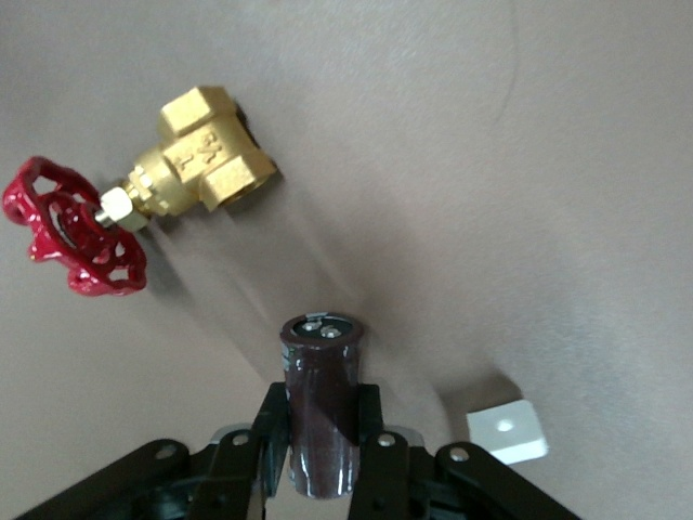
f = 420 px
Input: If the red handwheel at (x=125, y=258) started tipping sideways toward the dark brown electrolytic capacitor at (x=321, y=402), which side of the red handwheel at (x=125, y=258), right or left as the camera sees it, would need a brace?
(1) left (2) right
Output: 2
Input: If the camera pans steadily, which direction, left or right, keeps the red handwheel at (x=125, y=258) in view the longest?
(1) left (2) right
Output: 1
